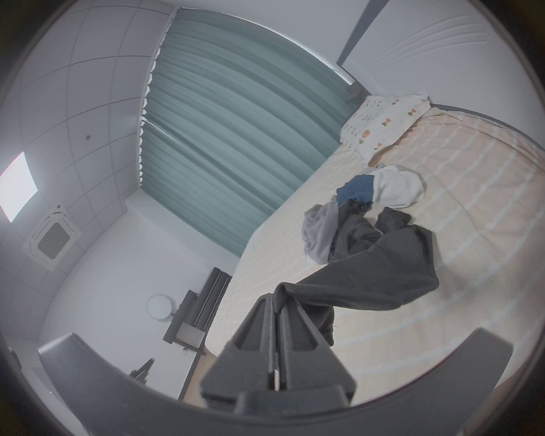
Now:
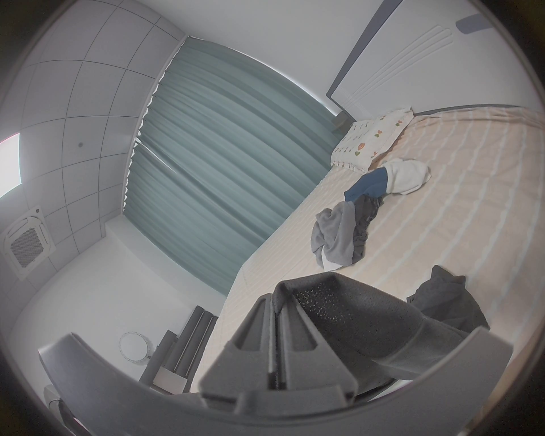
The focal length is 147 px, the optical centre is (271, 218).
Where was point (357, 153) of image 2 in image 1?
[361, 141]
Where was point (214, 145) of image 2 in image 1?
[220, 118]
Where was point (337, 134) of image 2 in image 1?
[352, 104]
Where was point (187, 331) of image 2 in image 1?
[205, 290]
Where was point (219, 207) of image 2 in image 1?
[230, 179]
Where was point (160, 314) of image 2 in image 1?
[182, 276]
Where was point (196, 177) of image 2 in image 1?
[206, 151]
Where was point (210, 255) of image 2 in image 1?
[225, 222]
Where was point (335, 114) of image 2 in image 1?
[349, 83]
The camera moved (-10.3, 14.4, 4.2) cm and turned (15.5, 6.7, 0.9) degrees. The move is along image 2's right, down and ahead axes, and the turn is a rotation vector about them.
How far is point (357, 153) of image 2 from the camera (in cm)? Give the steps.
Match in image 1: (361, 141)
Lens distortion: too large to triangulate
Depth: about 67.3 cm
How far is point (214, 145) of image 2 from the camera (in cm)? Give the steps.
Match in image 1: (220, 118)
Lens distortion: too large to triangulate
Depth: about 156.0 cm
